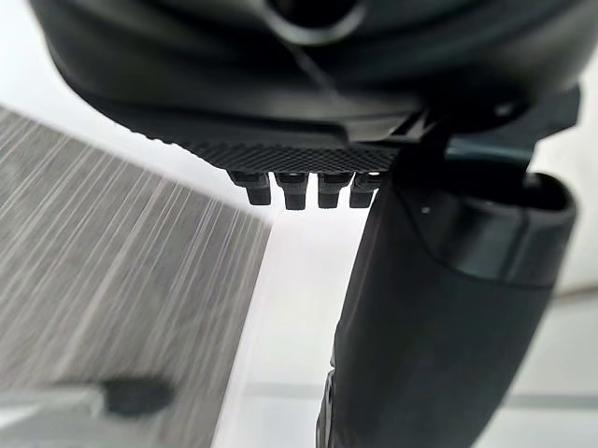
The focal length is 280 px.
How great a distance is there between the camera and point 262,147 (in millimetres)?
68

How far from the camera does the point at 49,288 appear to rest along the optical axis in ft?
1.633

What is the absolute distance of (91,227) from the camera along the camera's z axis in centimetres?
56.4

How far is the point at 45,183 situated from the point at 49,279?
20.0 centimetres

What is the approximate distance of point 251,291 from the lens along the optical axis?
2.221ft

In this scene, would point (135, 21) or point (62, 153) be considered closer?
point (135, 21)

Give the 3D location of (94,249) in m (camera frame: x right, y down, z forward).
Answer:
(-0.430, 0.022, 0.553)

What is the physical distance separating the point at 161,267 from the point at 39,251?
203mm

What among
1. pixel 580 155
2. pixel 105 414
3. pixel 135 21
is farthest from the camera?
pixel 105 414

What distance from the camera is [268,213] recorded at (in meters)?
0.771

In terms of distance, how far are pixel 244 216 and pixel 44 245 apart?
15.69 inches

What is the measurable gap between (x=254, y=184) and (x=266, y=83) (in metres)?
0.076

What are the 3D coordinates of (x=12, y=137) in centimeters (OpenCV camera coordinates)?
(-60.7, -20.4, 55.2)

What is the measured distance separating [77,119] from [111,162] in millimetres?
104

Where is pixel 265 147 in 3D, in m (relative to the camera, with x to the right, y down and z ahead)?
(-0.011, -0.022, 0.067)

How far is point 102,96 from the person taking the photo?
0.161 feet

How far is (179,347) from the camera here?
561mm

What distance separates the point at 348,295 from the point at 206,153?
0.055m

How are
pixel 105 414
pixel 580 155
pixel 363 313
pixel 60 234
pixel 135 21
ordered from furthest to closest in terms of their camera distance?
pixel 60 234, pixel 105 414, pixel 580 155, pixel 363 313, pixel 135 21

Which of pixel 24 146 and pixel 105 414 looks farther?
pixel 24 146

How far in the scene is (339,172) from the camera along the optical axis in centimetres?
8.9

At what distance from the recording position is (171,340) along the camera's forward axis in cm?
55.8
